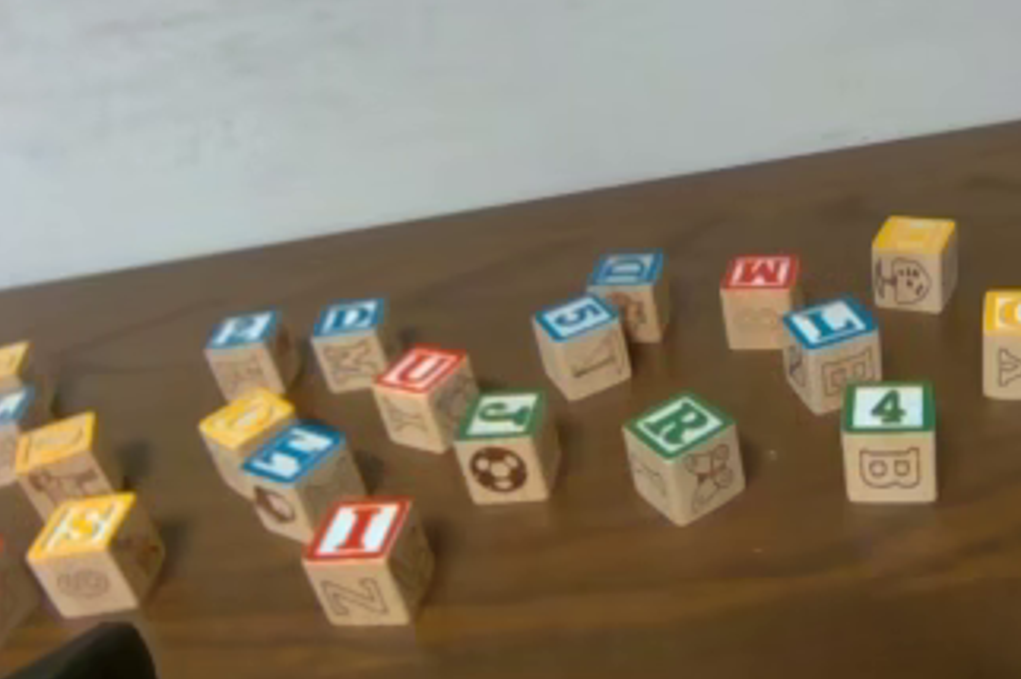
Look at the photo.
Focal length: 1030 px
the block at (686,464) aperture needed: 4 centimetres
